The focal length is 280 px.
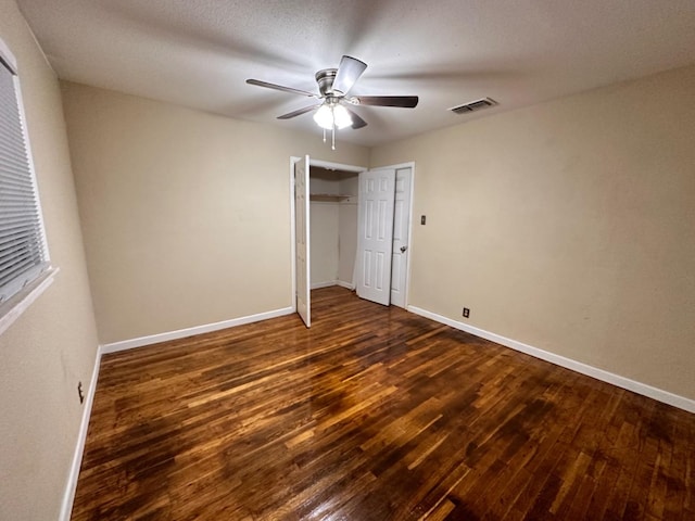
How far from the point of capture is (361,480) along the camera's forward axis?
1.52 m

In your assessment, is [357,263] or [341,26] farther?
[357,263]

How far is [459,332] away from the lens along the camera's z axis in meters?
3.48

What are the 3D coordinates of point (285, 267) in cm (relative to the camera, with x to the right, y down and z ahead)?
(-86, 10, 386)

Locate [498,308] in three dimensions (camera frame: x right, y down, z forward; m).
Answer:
(1.72, 0.55, 3.18)

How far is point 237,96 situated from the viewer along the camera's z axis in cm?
259

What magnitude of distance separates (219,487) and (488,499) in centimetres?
139

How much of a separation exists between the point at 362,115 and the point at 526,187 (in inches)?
73.3

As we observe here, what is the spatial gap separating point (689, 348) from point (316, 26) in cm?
342

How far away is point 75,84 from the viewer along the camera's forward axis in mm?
2391

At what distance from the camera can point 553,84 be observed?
2275mm

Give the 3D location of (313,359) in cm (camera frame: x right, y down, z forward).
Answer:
(-34, 98, 277)

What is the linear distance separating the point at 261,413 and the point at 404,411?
104cm

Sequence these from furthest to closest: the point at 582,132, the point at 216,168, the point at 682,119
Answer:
the point at 216,168
the point at 582,132
the point at 682,119

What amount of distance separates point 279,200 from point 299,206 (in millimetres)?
276

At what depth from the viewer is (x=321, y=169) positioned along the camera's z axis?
5121mm

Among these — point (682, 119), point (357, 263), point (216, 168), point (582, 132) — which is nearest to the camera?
point (682, 119)

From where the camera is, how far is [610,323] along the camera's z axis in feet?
7.98

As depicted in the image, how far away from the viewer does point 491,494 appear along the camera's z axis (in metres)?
1.46

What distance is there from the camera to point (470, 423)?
1950mm

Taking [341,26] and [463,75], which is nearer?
[341,26]

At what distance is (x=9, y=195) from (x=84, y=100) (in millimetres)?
1931

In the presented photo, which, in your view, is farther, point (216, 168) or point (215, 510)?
point (216, 168)
